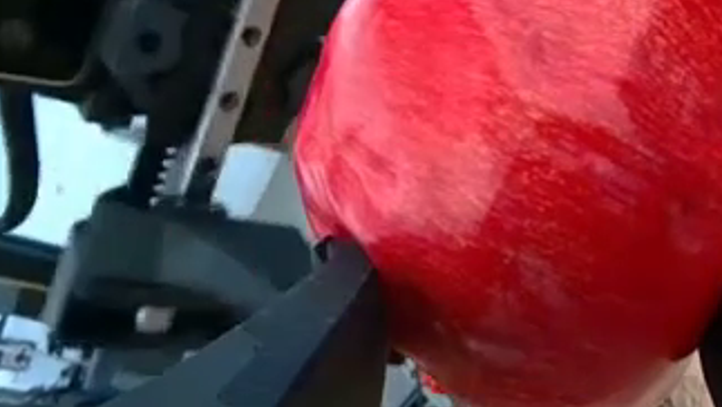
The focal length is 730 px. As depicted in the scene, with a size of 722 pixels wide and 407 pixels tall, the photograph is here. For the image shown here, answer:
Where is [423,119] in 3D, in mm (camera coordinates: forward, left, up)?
(91, -8, 11)

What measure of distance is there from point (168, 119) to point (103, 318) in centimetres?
6.1

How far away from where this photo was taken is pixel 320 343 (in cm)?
7.4

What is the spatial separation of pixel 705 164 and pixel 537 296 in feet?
0.084

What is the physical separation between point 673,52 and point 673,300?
0.100 feet

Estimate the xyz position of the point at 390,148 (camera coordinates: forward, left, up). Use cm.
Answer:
(9.4, -0.4, 0.7)

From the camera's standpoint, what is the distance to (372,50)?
9.7 centimetres

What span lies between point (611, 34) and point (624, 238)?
0.024m

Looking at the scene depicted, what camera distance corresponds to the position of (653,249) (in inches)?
3.26

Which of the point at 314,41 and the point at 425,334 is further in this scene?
the point at 314,41

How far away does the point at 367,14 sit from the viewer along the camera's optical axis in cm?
9.9

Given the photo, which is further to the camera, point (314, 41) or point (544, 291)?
point (314, 41)

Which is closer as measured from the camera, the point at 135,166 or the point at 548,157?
the point at 548,157

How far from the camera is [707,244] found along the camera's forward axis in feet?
0.274

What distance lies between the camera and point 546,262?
0.085m

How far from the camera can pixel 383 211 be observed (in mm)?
95

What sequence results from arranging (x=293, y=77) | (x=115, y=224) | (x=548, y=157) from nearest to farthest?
(x=548, y=157) < (x=115, y=224) < (x=293, y=77)

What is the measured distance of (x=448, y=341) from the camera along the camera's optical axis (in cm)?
9.6

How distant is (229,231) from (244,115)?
1.64 inches

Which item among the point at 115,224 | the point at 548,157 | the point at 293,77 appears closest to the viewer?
the point at 548,157

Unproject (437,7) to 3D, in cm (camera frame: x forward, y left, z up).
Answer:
(9.2, -1.0, 2.5)

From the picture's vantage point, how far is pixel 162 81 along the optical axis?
21.7 centimetres
